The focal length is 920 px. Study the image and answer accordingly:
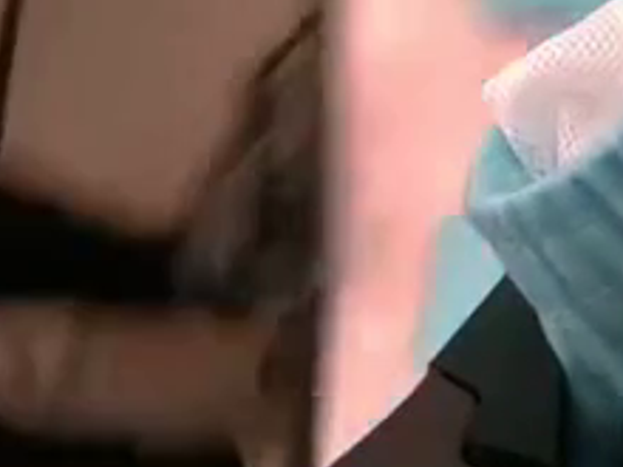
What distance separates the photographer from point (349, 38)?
14.62 inches

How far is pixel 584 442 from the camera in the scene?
8.3 cm

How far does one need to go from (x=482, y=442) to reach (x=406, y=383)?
0.852ft

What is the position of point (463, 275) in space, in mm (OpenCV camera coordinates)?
(52, 14, 314)

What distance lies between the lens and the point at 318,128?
36.5 cm

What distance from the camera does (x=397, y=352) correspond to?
0.324 m

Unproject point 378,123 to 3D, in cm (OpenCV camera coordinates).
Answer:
(2.6, -4.2, 35.2)

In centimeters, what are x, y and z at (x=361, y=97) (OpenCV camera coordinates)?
(2.0, -5.3, 36.1)

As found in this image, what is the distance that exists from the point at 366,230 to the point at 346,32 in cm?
8.6

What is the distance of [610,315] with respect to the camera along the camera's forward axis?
0.264 feet

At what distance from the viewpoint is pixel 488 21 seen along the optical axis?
0.329 metres

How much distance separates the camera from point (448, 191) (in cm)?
32.5

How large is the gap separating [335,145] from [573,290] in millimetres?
284

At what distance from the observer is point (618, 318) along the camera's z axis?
0.082 m

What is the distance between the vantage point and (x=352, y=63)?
1.204ft
